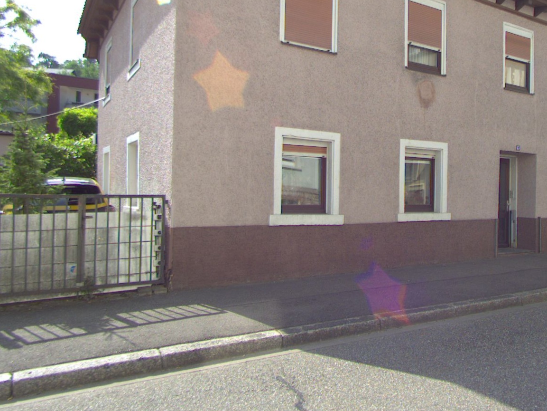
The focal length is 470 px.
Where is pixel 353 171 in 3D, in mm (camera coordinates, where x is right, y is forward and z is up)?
(1374, 7929, 561)

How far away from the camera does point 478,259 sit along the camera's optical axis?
9001 millimetres

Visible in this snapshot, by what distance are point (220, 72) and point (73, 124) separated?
19.0m

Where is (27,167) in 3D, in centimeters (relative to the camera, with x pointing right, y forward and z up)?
(-336, 679, 51)

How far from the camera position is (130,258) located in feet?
21.6

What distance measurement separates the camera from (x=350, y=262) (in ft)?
26.0

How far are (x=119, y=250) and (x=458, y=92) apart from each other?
22.2ft

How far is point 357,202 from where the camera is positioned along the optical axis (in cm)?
797

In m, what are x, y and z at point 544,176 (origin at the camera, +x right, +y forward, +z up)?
(6.36, 10.37, 0.65)

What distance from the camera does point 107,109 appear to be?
11.4 metres

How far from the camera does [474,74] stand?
9105 millimetres

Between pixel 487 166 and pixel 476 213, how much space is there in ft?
3.25

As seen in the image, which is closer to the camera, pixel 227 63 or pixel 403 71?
pixel 227 63

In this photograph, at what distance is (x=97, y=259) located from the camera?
6.43 meters

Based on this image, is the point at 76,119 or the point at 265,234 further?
the point at 76,119

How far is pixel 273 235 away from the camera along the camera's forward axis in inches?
287

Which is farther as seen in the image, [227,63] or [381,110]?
[381,110]

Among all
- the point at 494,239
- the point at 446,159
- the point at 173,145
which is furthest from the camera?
the point at 494,239

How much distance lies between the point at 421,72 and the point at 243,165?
4008 mm

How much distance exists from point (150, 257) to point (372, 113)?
4.29 metres

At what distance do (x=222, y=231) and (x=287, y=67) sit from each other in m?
2.61

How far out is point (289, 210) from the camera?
7.60m

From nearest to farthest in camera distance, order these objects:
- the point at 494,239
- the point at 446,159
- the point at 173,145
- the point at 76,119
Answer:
the point at 173,145
the point at 446,159
the point at 494,239
the point at 76,119
